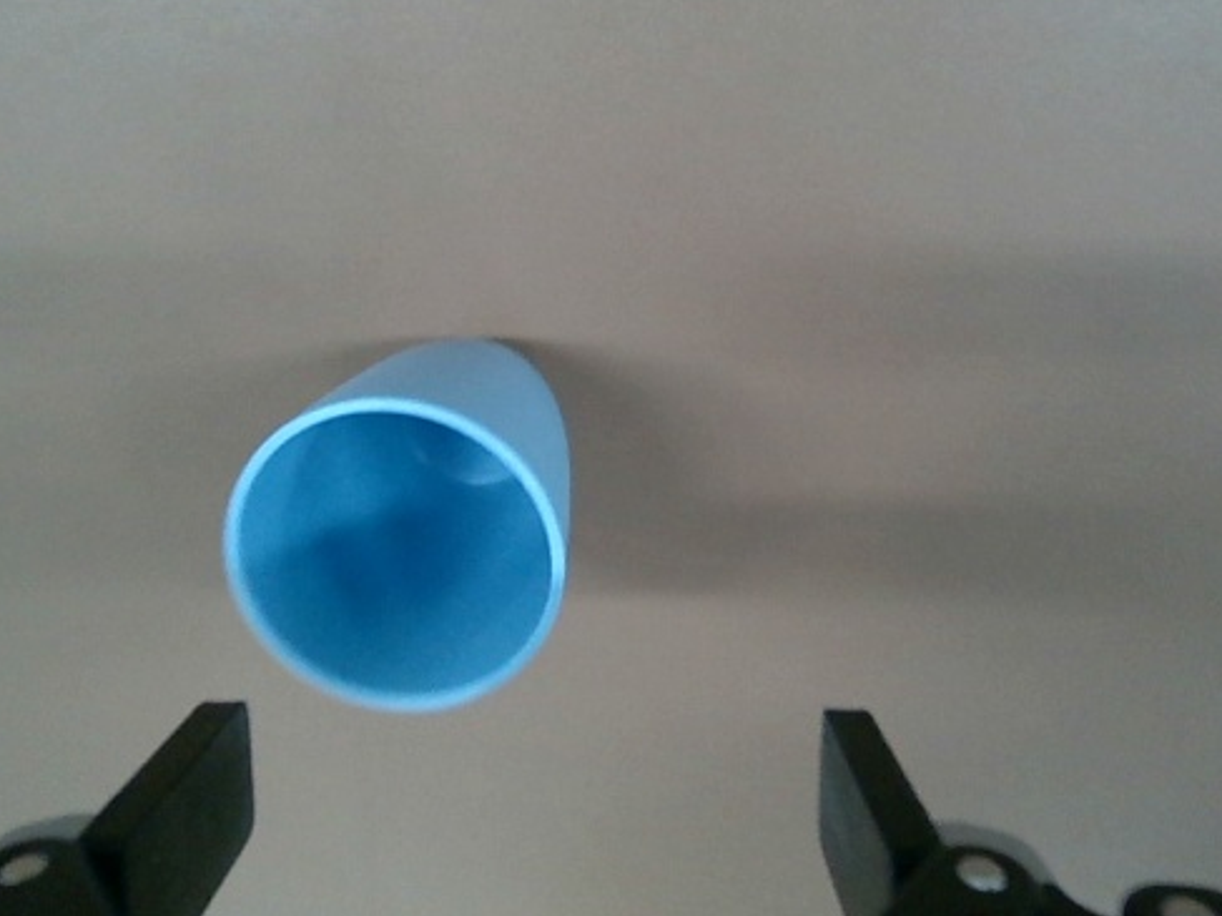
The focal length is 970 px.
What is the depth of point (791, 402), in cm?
31.3
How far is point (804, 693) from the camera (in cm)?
34.4
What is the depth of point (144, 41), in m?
0.291
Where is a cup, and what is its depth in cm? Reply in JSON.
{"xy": [397, 518], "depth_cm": 30.0}
